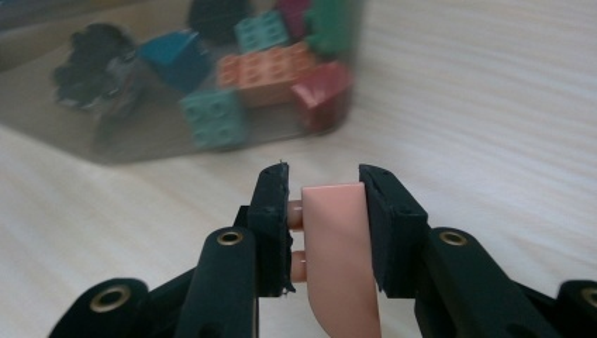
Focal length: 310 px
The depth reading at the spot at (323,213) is 9.1 cm.
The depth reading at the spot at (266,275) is 7.8 cm.
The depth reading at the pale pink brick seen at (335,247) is 8.8 cm.
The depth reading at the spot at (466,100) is 19.2 cm.
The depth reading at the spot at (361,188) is 9.2 cm.
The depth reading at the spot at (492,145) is 17.7 cm.
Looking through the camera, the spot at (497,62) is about 20.1 cm away.
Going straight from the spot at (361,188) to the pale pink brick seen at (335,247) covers 1.9 cm.
